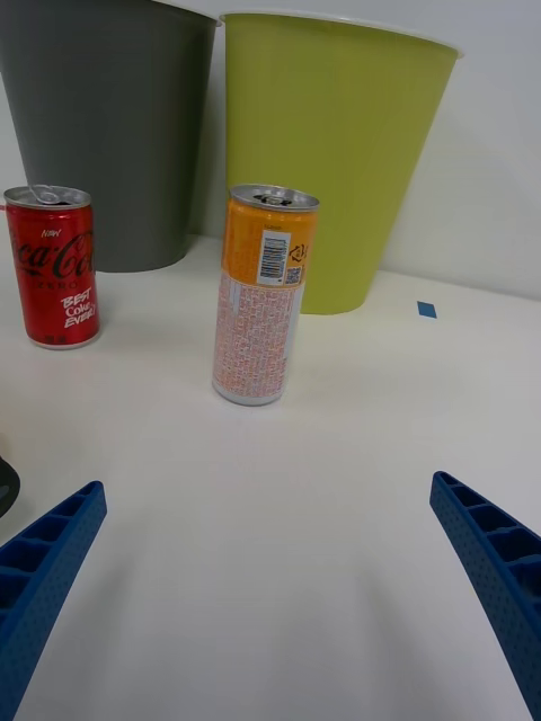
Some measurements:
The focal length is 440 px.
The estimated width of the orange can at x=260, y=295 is 5.0 cm.
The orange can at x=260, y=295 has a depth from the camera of 25.1 cm.
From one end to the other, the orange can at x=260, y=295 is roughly 13.9 cm.
